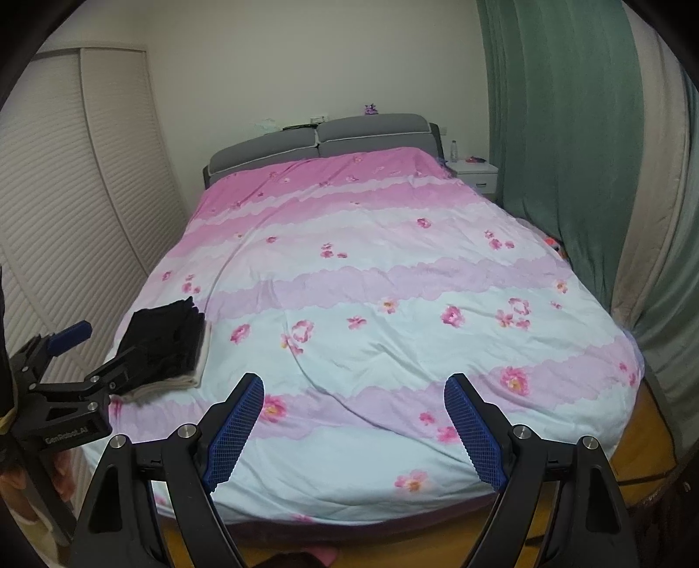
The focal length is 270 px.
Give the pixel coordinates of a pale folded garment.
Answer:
(199,369)

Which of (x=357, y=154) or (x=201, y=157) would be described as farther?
(x=201, y=157)

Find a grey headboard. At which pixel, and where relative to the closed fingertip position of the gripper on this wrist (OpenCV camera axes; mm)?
[319, 136], offset (-255, -1284, 1664)

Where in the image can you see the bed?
[393,271]

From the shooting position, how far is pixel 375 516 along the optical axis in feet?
1.24

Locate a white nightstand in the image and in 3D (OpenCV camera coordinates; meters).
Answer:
(476, 175), at (1.020, -1.024, 1.904)

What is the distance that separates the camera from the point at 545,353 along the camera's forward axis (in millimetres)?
531

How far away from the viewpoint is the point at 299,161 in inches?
62.53

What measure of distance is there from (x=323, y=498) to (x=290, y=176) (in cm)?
158.4

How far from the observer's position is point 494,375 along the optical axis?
0.52 meters

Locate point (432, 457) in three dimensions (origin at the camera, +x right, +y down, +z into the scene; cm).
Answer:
(14.0, 27.6, 40.5)

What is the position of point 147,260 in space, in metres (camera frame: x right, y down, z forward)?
(-1.572, -0.301, 1.635)

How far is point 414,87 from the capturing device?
5.556 ft

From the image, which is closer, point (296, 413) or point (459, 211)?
point (296, 413)

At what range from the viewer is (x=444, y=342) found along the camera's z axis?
616 millimetres

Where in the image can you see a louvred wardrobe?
(57, 210)

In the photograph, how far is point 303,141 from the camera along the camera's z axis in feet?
5.85

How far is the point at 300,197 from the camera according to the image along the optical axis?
4.319 feet

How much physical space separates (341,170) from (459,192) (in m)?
0.72

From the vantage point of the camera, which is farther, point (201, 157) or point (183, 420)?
point (201, 157)

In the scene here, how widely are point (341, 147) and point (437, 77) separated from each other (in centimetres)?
108.4

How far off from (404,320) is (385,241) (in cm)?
34.0
